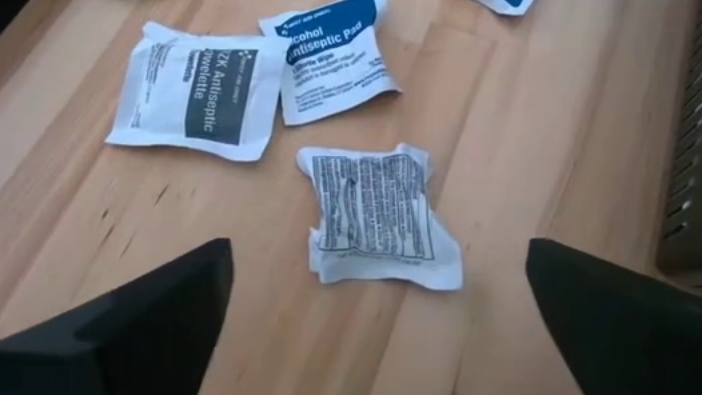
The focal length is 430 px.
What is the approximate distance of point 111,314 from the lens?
66 mm

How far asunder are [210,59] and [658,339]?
0.483 feet

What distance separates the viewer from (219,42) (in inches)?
6.15

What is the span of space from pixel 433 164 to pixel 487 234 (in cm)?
2.9

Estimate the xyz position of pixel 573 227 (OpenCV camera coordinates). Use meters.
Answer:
(0.071, 0.010, 0.138)

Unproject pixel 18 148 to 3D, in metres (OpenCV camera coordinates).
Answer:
(-0.116, -0.017, 0.147)

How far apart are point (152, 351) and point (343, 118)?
0.100 metres

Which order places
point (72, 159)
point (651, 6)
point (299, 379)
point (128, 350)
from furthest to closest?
point (651, 6) → point (72, 159) → point (299, 379) → point (128, 350)

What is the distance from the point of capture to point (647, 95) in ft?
0.503

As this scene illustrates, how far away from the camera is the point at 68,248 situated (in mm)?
135

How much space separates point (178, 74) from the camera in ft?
0.491

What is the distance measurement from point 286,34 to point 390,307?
105 millimetres

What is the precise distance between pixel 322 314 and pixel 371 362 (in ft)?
0.065

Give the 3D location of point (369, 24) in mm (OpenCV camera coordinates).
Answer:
(6, -63, 155)

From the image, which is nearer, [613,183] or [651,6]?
[613,183]

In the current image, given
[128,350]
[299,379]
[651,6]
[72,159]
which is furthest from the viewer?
[651,6]

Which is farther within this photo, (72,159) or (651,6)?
(651,6)

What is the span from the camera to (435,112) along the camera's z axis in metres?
0.151

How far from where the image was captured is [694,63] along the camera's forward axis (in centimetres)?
14.8

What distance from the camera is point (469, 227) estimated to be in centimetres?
13.8

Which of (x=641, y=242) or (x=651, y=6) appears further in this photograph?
(x=651, y=6)

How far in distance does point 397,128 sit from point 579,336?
85 mm

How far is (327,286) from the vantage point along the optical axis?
132 millimetres
